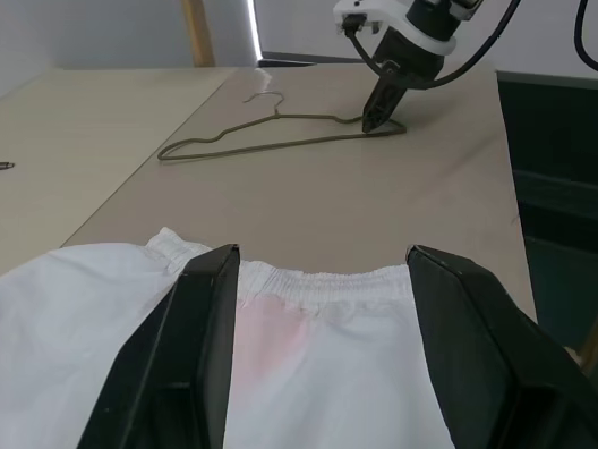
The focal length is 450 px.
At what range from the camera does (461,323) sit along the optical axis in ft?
0.248

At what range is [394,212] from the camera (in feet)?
1.385

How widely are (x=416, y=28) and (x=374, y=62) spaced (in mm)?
53

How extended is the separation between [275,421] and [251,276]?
128 millimetres

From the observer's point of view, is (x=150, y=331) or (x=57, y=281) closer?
(x=150, y=331)

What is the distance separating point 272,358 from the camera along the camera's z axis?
29.3 cm

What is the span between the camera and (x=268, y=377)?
281 mm

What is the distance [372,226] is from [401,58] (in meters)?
0.196

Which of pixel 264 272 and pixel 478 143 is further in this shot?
pixel 478 143

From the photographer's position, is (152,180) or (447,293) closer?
(447,293)

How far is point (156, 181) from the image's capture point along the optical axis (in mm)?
519

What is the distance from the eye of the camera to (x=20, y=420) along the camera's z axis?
0.276 metres

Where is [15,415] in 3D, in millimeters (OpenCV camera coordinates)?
(-184, 124, 279)

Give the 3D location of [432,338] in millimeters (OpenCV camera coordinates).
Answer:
(26, 23, 90)

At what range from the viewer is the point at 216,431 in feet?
0.229

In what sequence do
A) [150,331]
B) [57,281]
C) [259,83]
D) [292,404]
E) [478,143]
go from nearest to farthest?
[150,331] < [292,404] < [57,281] < [478,143] < [259,83]

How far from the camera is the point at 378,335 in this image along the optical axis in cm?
30.3

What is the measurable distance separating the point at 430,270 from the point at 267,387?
0.210 meters

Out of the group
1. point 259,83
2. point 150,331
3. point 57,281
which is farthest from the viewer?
point 259,83

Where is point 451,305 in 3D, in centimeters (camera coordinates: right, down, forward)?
(2.7, 1.4, 8.0)

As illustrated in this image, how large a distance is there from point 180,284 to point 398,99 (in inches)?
19.24

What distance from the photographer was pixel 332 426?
25.1 cm

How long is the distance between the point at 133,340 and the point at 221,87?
730mm
